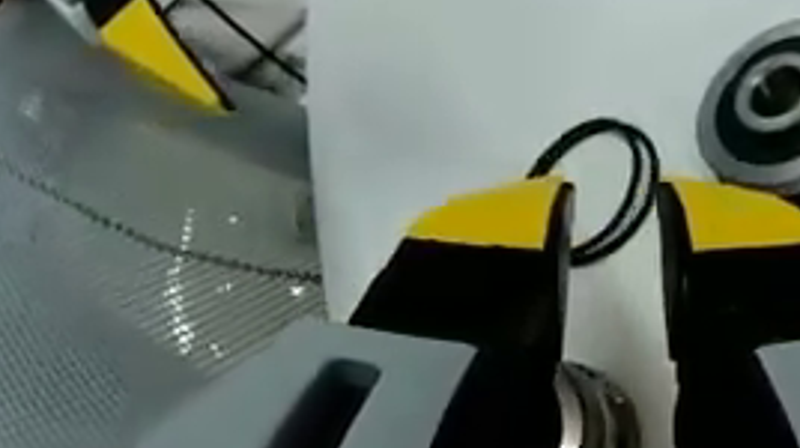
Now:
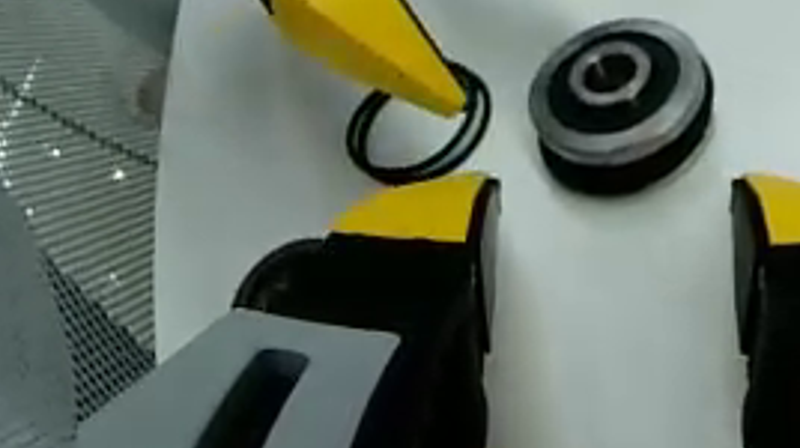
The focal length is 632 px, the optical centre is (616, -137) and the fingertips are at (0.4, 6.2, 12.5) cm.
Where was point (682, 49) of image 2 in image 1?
out of view
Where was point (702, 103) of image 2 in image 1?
out of view
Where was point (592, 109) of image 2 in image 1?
[769, 136]
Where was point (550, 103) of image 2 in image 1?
[722, 139]
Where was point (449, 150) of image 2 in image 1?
[624, 213]
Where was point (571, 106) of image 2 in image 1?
[745, 137]
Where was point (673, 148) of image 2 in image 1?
out of view
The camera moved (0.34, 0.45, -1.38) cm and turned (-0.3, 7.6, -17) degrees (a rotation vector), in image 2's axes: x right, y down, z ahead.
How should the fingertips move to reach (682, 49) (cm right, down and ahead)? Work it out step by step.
In image 1: out of view, so can't triangulate
Depth ~ 14.3 cm
Right of the camera = (x - centre x) * depth / focal length = (682 - 616) * 14.3 / 632 = 1.5 cm
Down from the camera = (y - centre y) * depth / focal length = (49 - (-137)) * 14.3 / 632 = 4.2 cm
From the fingertips = (right, down, depth) - fingertips = (1.5, 4.2, 14.3) - (0.4, 6.2, 12.5) = (1.1, -2.0, 1.8) cm
Is that point where the fingertips would close? no
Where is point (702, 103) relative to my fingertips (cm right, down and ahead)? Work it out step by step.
In image 1: out of view, so can't triangulate
Depth ~ 13.4 cm
Right of the camera ~ 1.9 cm
Down from the camera ~ 5.4 cm
From the fingertips = (right, down, depth) - fingertips = (1.9, 5.4, 13.4) - (0.4, 6.2, 12.5) = (1.5, -0.8, 0.9) cm
Is that point where the fingertips would close? maybe
